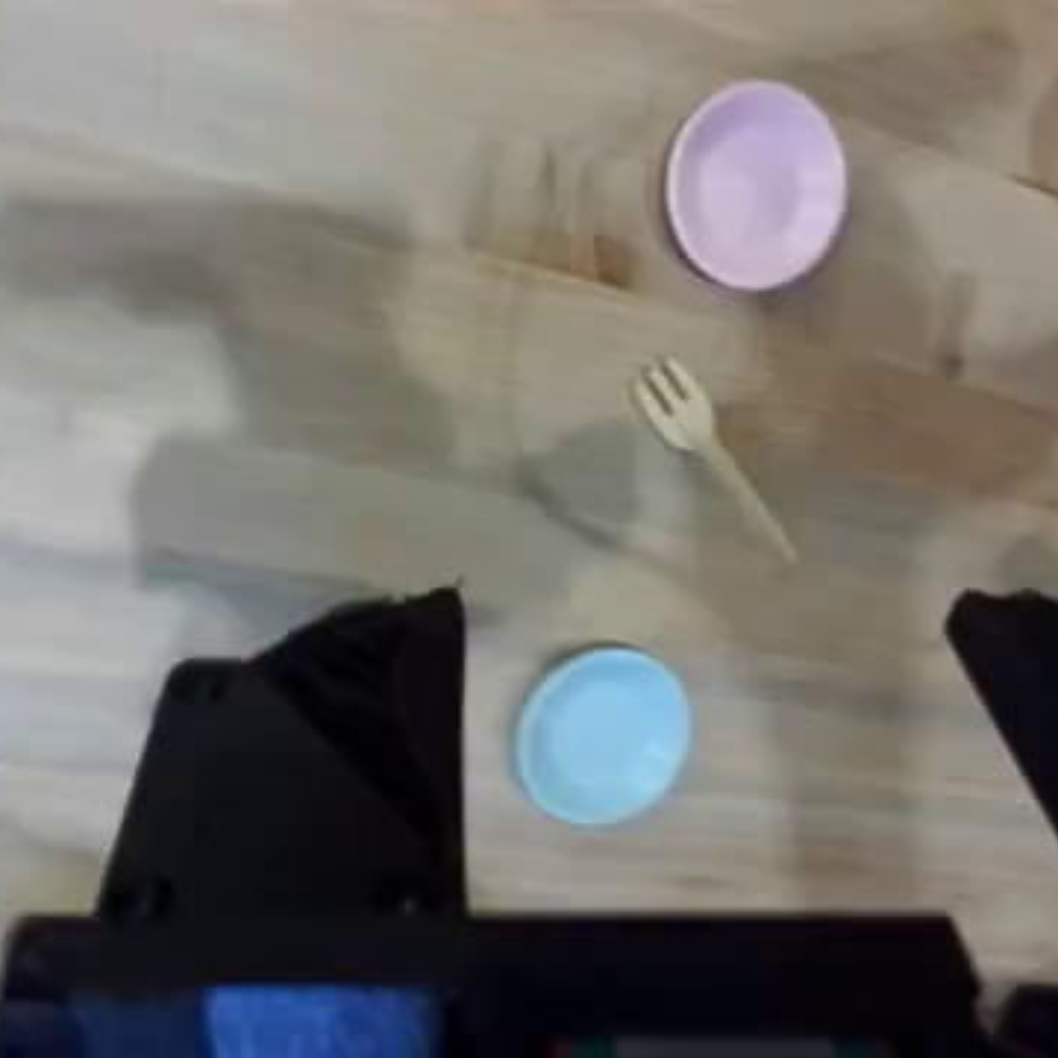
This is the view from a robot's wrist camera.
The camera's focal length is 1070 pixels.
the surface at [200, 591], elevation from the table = 0.000 m
